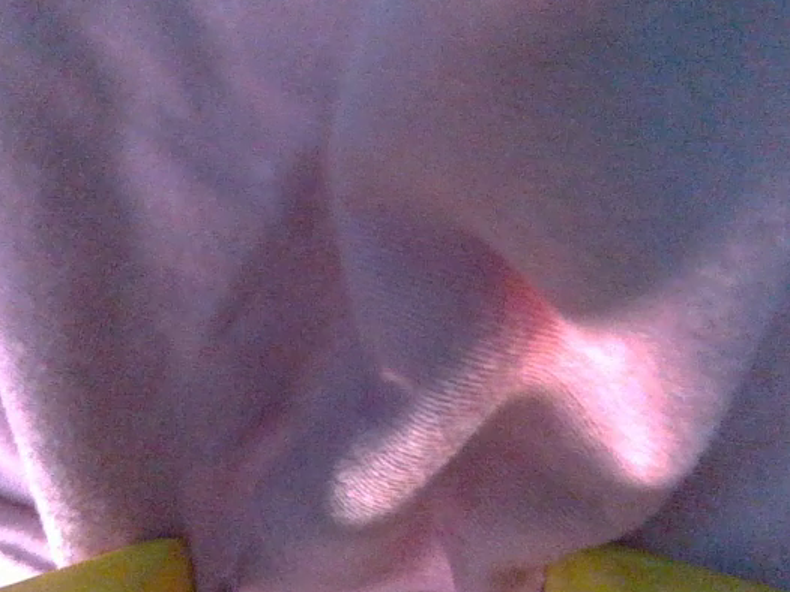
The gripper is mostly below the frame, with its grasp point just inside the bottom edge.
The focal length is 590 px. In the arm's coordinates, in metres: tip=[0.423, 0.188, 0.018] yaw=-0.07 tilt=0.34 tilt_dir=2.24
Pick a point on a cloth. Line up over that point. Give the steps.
Cloth: at (391, 480)
Spot straight below the gripper: (371, 568)
Offset right in the image: about 0.006 m
Offset up in the image: about 0.020 m
Image right, in the arm's axes = (cos(yaw), sin(yaw)) = (cos(-0.07), sin(-0.07)) = (0.998, -0.070)
Image up, in the arm's axes = (-sin(yaw), cos(yaw)) = (0.070, 0.998)
Move = offset right * image right + offset up * image up = 0.006 * (0.998, -0.070) + 0.020 * (0.070, 0.998) = (0.007, 0.020) m
New position = tip + move = (0.423, 0.188) + (0.007, 0.020) = (0.430, 0.208) m
Distance to move = sqrt(0.007^2 + 0.020^2) = 0.021 m
Lined up before moving (within 0.02 m)? 0.021 >= 0.02, so no
